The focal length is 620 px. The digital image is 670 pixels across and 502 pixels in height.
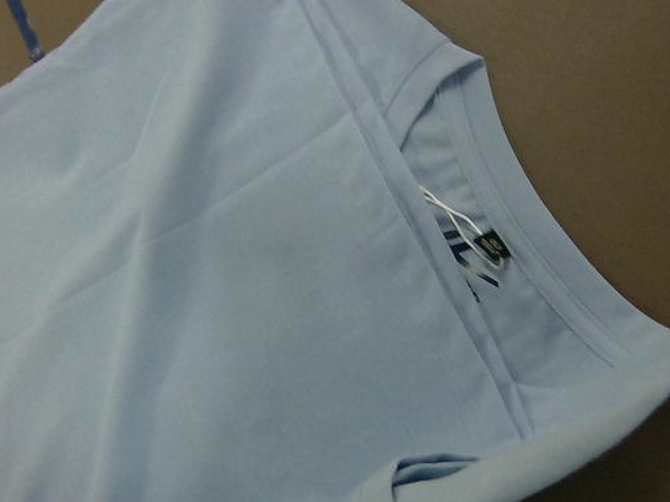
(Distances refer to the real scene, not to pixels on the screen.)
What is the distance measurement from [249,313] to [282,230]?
4.7cm

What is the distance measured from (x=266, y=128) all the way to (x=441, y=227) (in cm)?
11.3

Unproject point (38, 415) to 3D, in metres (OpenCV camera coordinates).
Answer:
(-0.175, 0.097, 0.374)

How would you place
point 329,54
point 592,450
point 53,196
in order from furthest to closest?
point 53,196 → point 329,54 → point 592,450

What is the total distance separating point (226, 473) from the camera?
1.061 ft

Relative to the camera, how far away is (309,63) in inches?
13.17

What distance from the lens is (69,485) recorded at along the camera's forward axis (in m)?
0.360

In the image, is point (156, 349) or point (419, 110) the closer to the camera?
point (419, 110)

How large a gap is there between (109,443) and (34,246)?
13.1cm

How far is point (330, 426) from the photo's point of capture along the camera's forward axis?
0.306 meters

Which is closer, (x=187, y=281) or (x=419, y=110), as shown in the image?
(x=419, y=110)

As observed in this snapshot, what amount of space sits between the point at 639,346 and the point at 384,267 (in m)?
0.119

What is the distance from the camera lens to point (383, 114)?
12.41 inches

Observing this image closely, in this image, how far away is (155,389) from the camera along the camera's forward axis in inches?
13.62

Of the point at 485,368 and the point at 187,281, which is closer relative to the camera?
the point at 485,368

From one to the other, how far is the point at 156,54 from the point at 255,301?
0.165m

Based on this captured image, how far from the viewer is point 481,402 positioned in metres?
0.280

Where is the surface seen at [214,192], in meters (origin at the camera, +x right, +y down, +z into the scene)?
(-0.067, -0.033, 0.347)

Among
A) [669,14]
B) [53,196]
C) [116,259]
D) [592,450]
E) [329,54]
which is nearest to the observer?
[592,450]

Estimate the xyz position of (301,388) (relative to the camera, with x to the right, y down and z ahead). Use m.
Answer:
(-0.017, 0.069, 0.313)

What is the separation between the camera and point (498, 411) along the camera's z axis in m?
0.277

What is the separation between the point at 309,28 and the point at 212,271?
0.143m

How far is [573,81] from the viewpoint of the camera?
0.284 metres
